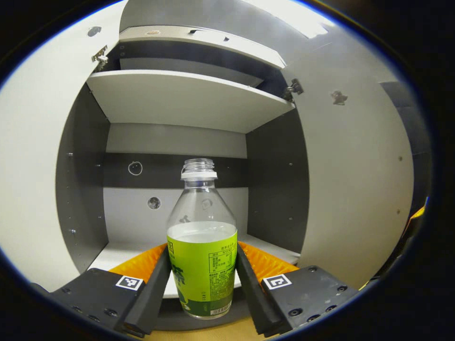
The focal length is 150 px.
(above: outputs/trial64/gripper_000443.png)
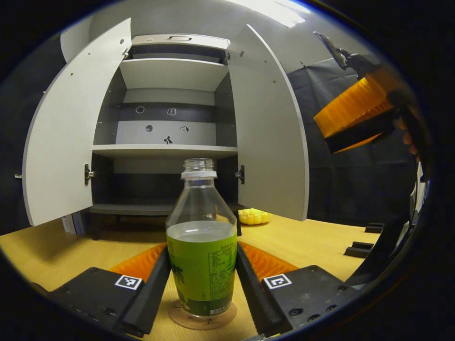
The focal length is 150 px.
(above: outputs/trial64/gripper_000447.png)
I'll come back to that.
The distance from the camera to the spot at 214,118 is 74.8 centimetres.
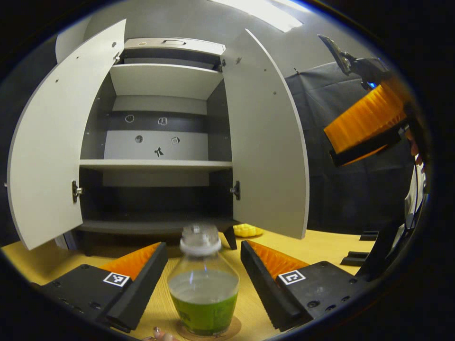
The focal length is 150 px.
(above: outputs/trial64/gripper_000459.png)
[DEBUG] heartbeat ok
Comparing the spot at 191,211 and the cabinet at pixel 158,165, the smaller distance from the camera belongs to the cabinet at pixel 158,165.
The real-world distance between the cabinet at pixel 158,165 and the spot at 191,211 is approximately 30.5 centimetres.
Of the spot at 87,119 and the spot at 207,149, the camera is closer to the spot at 87,119.
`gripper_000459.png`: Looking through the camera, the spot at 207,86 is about 61.8 centimetres away.
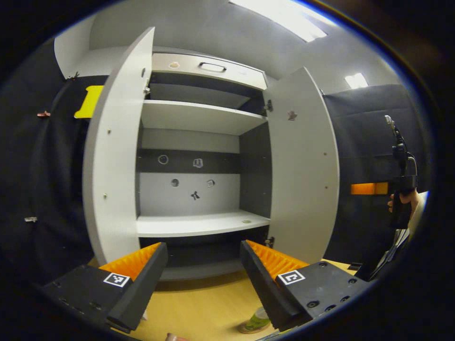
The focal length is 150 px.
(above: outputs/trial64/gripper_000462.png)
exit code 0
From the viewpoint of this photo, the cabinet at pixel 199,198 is 68.6 centimetres away.
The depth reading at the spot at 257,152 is 65.6 centimetres.
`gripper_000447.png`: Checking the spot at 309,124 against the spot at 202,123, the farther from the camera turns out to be the spot at 309,124.
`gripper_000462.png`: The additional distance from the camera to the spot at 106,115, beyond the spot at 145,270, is 5.7 centimetres.
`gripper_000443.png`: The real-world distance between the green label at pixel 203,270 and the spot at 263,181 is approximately 41.5 centimetres.
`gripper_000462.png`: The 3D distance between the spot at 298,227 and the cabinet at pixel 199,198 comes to 45.7 centimetres.
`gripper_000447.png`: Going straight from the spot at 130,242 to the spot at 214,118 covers 73.8 centimetres.
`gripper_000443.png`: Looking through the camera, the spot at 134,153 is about 38.2 centimetres away.
